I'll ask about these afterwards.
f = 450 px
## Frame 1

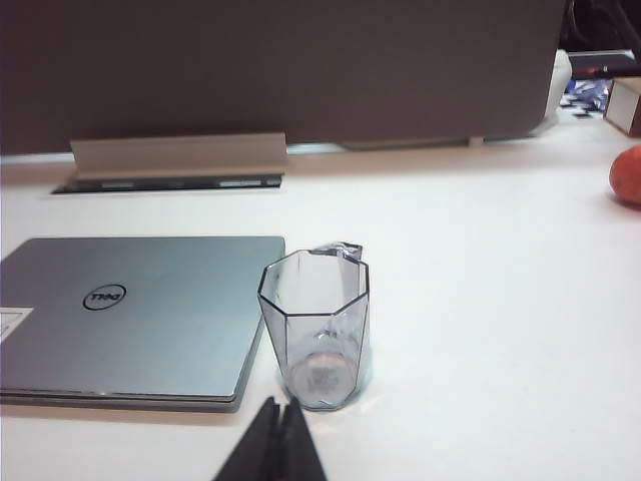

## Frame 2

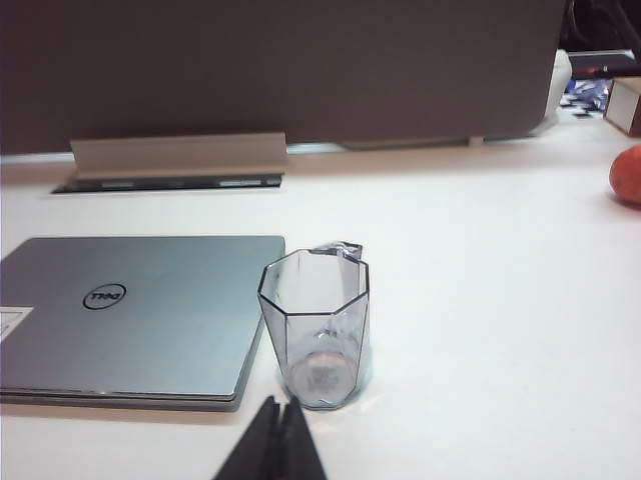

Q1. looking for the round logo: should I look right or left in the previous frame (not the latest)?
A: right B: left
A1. B

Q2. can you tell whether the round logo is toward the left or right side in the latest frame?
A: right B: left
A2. B

